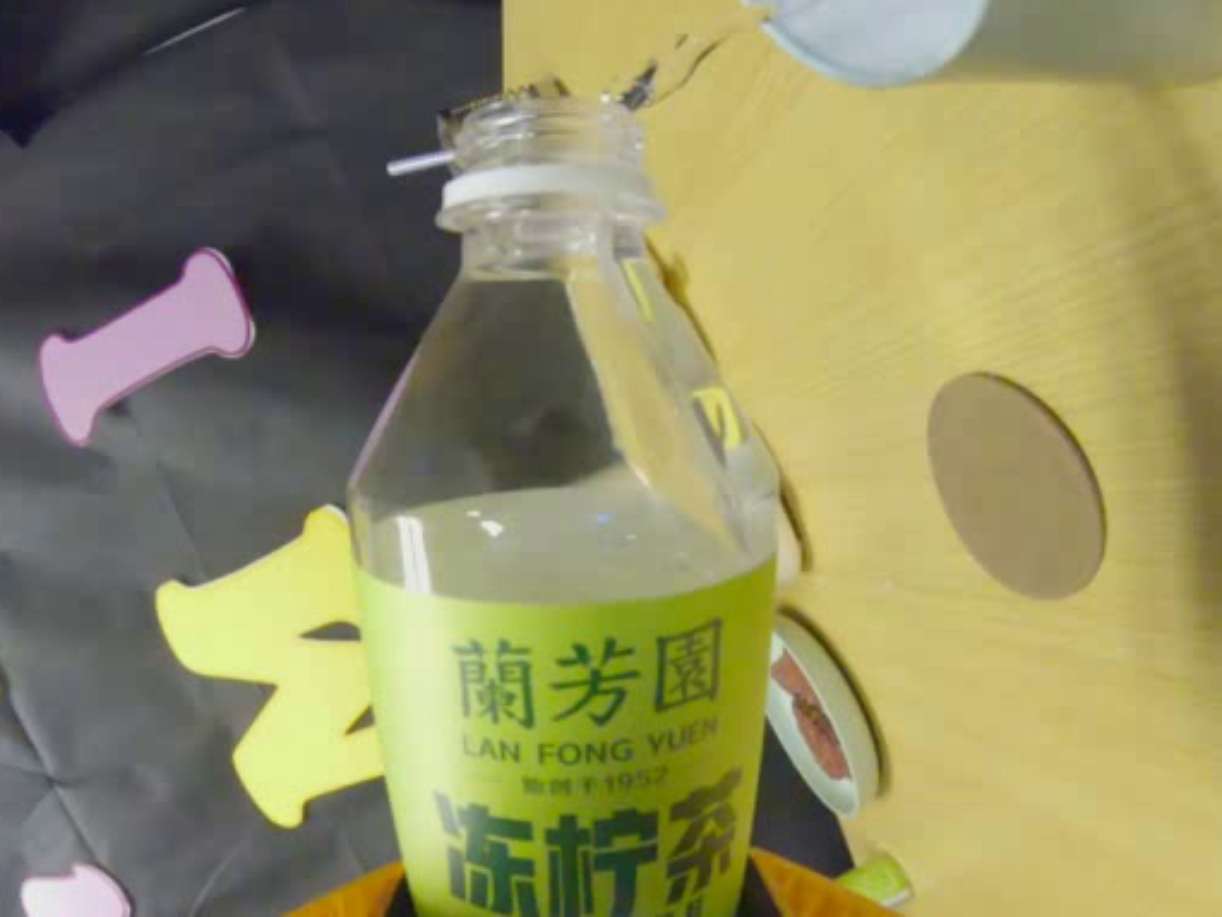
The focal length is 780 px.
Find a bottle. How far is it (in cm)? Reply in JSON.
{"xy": [565, 512], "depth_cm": 9.1}
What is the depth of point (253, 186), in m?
0.72
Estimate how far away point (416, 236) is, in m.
0.74
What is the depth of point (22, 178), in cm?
67.5
